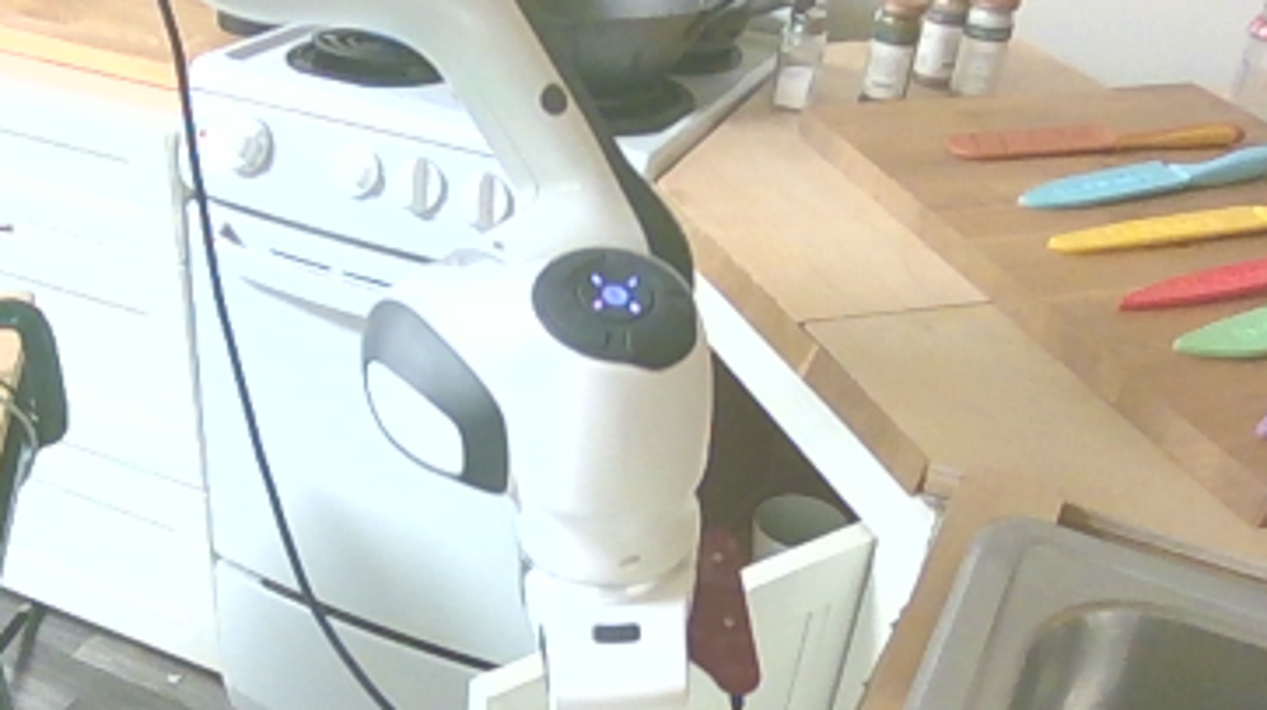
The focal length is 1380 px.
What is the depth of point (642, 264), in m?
0.574
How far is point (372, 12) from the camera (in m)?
0.622
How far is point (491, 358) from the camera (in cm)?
59.0
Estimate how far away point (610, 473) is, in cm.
57.5
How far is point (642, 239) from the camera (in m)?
0.661
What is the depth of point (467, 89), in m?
0.667
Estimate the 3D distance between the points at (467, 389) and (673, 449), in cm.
9.4
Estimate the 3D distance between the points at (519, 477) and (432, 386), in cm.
5.6
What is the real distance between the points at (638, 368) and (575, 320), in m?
0.032
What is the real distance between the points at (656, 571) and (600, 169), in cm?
19.9
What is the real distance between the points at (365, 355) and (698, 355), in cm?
16.0
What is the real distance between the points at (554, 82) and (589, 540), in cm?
22.1
